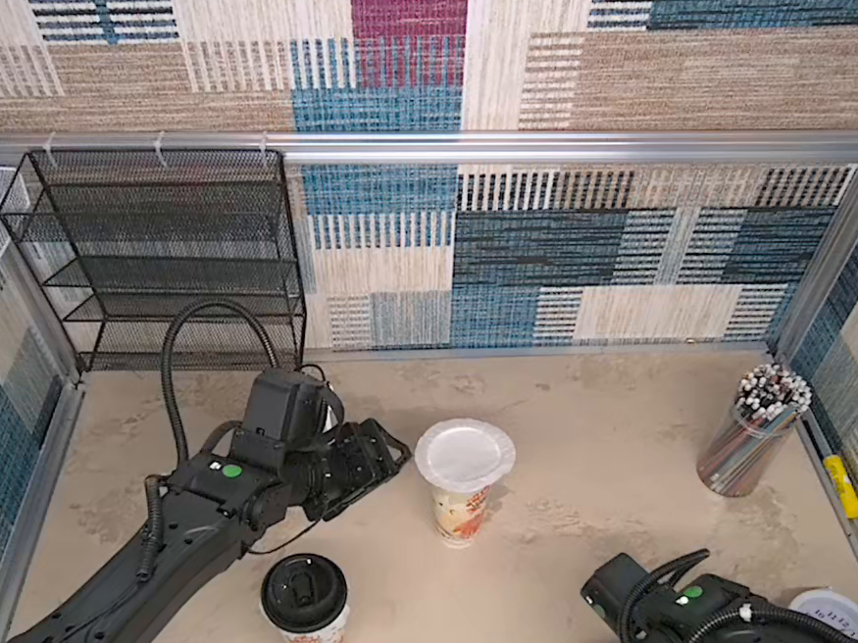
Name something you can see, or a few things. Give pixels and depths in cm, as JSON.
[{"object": "black wire shelf rack", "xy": [129, 242], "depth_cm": 110.3}]
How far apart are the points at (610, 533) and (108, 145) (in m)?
0.827
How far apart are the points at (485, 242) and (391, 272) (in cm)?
15.1
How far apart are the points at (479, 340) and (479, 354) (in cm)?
2.4
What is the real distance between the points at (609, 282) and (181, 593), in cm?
88.4
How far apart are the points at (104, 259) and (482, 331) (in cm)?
60.3
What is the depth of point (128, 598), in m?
0.497
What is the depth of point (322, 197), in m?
1.048
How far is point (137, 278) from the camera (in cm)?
114.4
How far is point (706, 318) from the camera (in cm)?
123.8
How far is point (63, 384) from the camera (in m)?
1.262
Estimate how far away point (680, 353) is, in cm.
126.0
